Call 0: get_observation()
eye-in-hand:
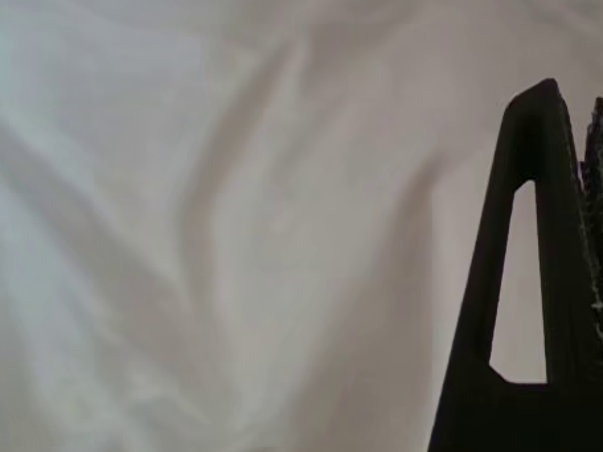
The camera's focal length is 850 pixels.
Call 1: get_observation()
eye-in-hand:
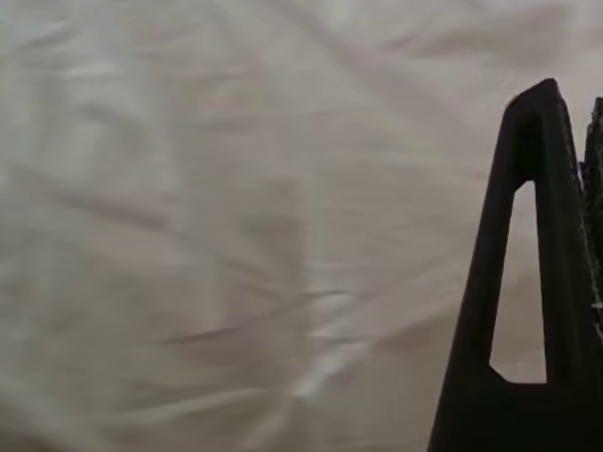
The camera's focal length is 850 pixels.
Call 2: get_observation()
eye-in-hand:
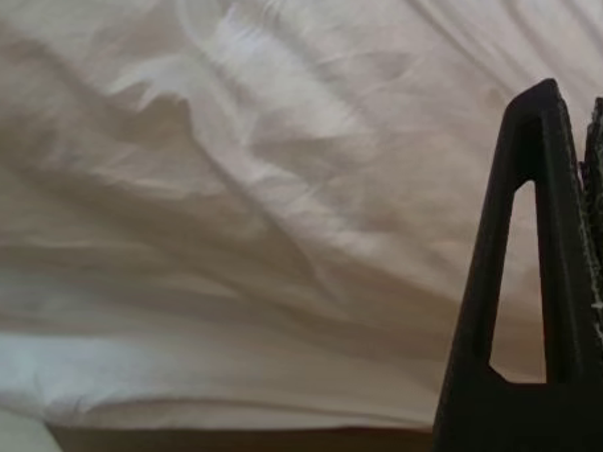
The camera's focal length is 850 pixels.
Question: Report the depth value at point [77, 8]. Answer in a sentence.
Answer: The camera sees point [77, 8] at a depth of 0.445 m.

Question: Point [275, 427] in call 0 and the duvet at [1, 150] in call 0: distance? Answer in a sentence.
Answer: Point [275, 427] in call 0 and the duvet at [1, 150] in call 0 are 0.250 m apart.

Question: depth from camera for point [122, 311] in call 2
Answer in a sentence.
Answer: Measured from the camera, point [122, 311] in call 2 is 0.608 m away.

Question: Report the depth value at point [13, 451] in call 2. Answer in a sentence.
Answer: The distance between the lens and point [13, 451] in call 2 is 0.965 m.

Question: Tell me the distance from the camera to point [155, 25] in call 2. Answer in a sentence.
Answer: The camera is separated from point [155, 25] in call 2 by 0.438 m.

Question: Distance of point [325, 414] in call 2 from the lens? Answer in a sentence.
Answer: The picture puts point [325, 414] in call 2 at a depth of 0.565 m.

